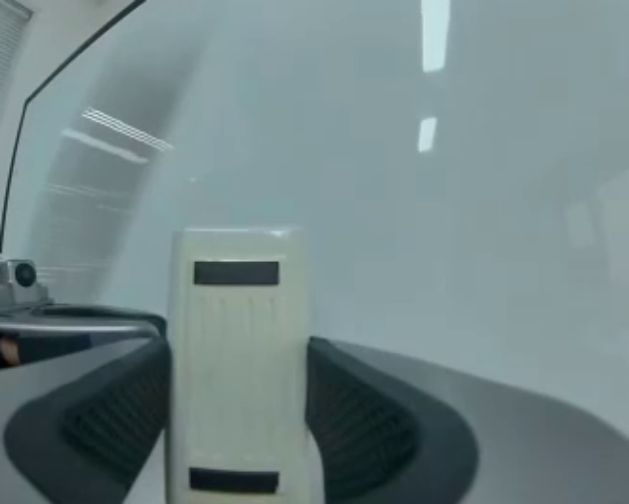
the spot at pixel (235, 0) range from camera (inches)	10
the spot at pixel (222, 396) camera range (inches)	4
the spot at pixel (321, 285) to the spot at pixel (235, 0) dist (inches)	13
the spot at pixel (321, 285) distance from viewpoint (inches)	9
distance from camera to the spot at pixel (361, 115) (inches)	8
